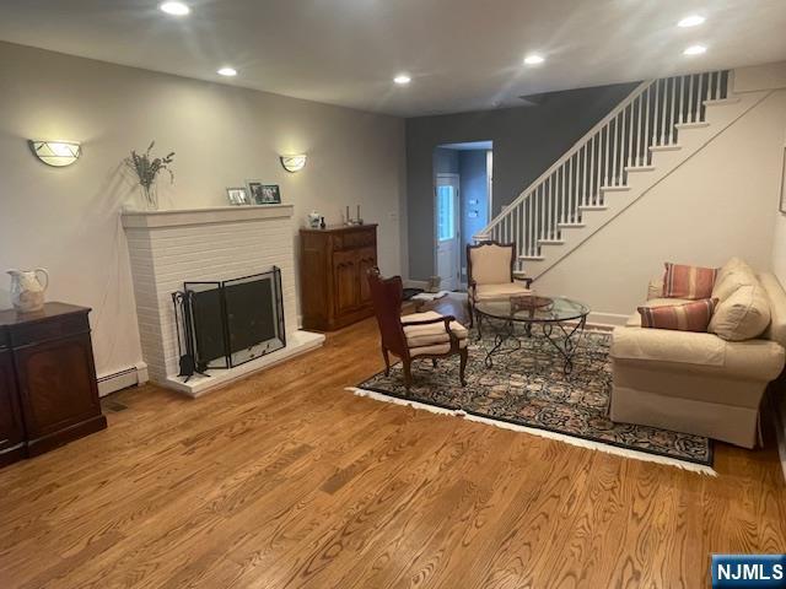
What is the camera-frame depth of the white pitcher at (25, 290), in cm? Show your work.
Opposite edges: (27, 269), (27, 312)
Actual size across the line of sight ≈ 29.1 cm
Apparent size = 312 − 269 = 43 px
Focal length ≈ 500 px
Distance from the camera = focal length × actual size ÷ apparent size = 500 × 29.1 ÷ 43 = 338.4 cm
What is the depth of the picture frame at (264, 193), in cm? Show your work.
Opposite edges: (249, 193), (280, 193)
Actual size across the line of sight ≈ 33.8 cm
Apparent size = 280 − 249 = 31 px
Distance from the camera = focal length × actual size ÷ apparent size = 500 × 33.8 ÷ 31 = 545.2 cm
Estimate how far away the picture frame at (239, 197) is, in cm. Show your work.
Opposite edges: (226, 196), (248, 196)
Actual size across the line of sight ≈ 22.9 cm
Apparent size = 248 − 226 = 22 px
Distance from the camera = focal length × actual size ÷ apparent size = 500 × 22.9 ÷ 22 = 520.5 cm
